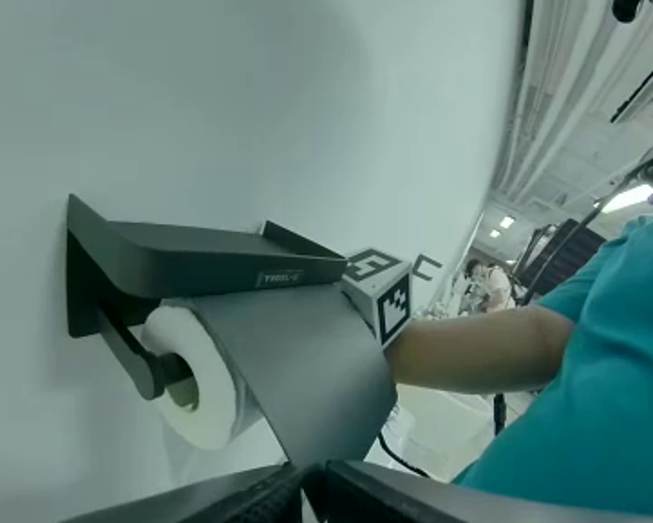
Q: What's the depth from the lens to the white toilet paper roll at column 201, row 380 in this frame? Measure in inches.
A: 5.2 inches
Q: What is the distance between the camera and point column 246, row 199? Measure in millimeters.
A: 259 millimeters
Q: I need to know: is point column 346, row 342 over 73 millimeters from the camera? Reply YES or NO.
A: YES
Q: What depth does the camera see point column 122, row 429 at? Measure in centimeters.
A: 19.7 centimeters
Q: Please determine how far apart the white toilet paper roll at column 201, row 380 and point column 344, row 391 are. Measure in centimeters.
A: 8.0 centimeters
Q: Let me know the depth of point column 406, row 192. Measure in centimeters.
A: 68.5 centimeters
